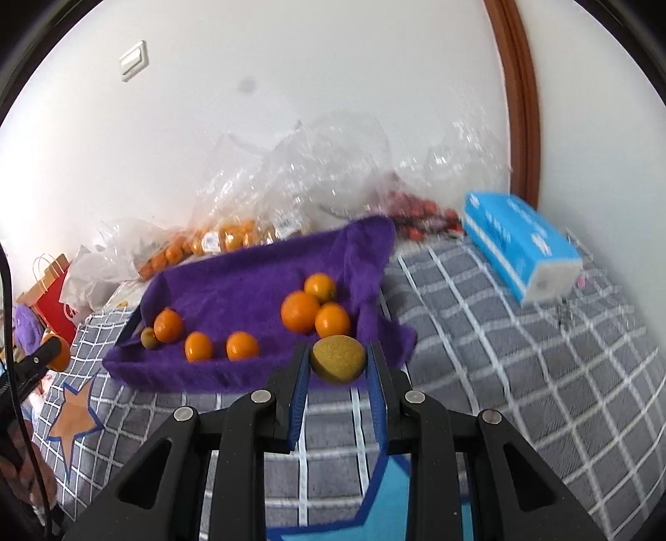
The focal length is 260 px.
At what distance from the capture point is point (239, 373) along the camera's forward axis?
19.3cm

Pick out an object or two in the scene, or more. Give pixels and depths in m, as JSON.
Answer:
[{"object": "purple towel", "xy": [250, 287], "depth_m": 0.331}, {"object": "small yellow-brown kiwi", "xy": [339, 360], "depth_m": 0.107}]

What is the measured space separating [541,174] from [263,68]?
0.589 m

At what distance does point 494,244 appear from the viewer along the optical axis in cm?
24.9

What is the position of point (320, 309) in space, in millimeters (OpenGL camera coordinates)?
(-16, -24, -230)

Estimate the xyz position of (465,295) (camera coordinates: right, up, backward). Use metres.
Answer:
(0.130, -0.012, -0.241)

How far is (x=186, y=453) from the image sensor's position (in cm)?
4.8

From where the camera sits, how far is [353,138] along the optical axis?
31.6 cm

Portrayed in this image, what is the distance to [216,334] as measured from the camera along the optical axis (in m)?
0.269

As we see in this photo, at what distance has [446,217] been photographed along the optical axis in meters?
0.359

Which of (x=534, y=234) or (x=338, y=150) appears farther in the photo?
(x=338, y=150)

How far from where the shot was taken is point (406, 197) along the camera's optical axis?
1.301 ft

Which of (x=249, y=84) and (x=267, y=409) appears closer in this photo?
(x=267, y=409)

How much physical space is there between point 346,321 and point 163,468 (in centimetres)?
18.5

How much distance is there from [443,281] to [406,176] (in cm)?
22.7

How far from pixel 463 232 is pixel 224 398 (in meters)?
0.364

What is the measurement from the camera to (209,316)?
298 mm

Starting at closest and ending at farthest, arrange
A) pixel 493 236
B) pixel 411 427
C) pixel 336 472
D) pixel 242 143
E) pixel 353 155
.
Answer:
1. pixel 411 427
2. pixel 336 472
3. pixel 493 236
4. pixel 353 155
5. pixel 242 143
